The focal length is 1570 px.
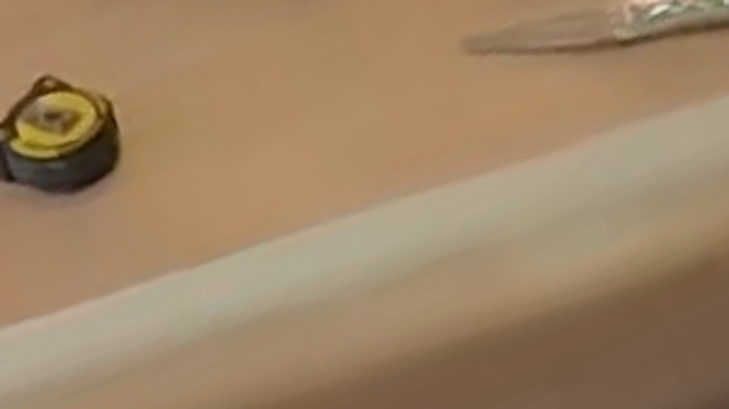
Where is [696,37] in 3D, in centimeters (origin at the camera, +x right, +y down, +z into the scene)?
(21.1, -10.6, 99.7)

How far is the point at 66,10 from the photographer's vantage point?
40.53 inches

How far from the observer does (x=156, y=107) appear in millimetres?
991

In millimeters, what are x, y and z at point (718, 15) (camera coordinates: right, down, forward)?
(223, -119, 993)

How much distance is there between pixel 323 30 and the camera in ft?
3.390

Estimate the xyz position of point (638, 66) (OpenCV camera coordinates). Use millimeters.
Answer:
(175, -88, 1005)

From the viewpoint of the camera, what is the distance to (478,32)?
40.47 inches

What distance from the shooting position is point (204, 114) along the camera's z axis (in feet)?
3.285

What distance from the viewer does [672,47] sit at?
100.0 cm

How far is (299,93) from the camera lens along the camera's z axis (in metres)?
1.017

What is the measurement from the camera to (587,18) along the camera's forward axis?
1014 mm

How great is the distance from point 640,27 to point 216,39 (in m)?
0.271

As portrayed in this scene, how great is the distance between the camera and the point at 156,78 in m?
0.999
